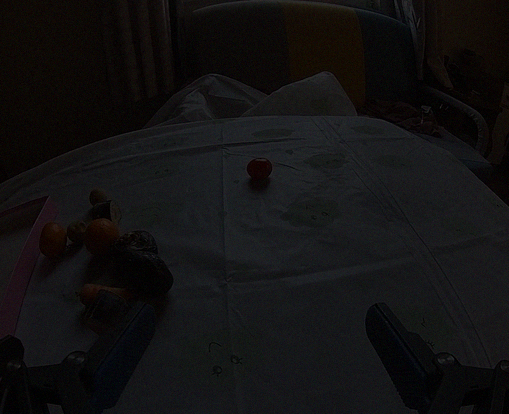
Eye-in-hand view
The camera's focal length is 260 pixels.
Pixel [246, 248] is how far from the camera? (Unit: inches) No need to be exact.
9 inches
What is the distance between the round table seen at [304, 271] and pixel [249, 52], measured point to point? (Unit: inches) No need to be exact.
39 inches
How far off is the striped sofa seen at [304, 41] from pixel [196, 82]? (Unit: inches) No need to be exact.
21 inches
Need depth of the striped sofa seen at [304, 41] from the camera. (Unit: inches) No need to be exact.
37 inches
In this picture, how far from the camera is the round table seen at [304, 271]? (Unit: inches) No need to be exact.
8 inches
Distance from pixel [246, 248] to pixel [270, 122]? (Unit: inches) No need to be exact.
12 inches
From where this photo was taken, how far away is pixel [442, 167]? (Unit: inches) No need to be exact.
13 inches
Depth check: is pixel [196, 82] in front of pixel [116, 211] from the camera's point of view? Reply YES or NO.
NO
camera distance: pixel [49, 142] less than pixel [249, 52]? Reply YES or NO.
NO
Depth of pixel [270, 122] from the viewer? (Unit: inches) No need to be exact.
18 inches
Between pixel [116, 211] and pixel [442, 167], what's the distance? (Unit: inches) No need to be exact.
19 inches
